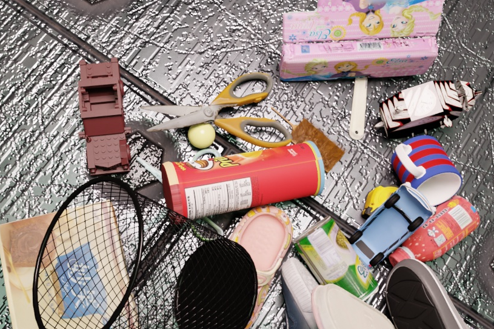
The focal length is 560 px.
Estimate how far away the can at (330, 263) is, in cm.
77.6
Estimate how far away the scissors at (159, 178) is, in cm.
80.8
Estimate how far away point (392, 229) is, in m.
0.74
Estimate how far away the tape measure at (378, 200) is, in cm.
82.3
